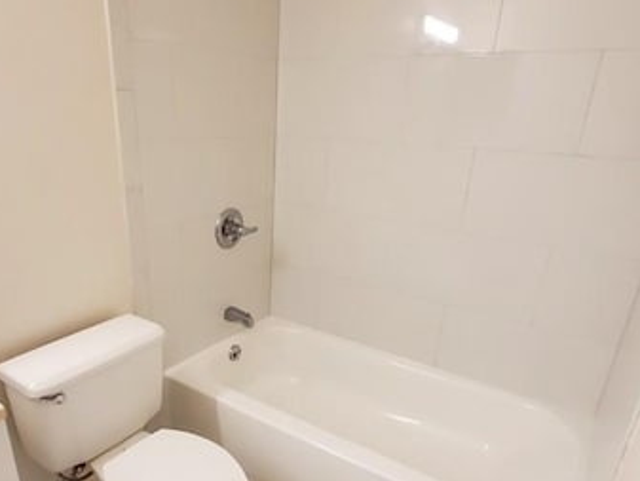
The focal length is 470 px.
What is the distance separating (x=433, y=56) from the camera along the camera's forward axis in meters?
1.73

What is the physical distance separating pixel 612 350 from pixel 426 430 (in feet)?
2.29

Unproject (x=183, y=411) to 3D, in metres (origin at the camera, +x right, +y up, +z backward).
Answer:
(-0.53, -0.66, -1.68)

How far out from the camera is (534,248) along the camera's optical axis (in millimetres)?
1681

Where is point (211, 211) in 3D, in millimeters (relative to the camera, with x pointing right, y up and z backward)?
(-417, 91, -1757)

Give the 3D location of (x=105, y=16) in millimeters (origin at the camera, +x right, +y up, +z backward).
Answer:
(-591, 590, -1308)

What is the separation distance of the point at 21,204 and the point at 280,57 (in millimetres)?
1187

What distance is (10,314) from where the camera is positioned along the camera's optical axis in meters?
1.16

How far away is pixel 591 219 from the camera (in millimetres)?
1593

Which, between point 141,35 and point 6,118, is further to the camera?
point 141,35

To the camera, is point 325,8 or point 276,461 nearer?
point 276,461

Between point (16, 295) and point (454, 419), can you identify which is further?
point (454, 419)

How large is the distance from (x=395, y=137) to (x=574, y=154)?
56 cm

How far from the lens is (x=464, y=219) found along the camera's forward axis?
1.78 metres

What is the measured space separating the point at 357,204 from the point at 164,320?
34.6 inches

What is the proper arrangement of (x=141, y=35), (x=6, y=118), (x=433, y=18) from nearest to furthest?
(x=6, y=118), (x=141, y=35), (x=433, y=18)

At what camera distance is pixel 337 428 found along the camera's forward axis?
189 centimetres

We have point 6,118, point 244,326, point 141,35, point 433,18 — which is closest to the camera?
point 6,118

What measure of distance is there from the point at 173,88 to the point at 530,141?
3.71 feet

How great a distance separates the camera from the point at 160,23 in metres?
1.45

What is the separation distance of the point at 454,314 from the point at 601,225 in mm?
537

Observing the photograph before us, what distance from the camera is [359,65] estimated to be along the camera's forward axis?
1.85 m

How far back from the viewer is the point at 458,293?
1.83 m
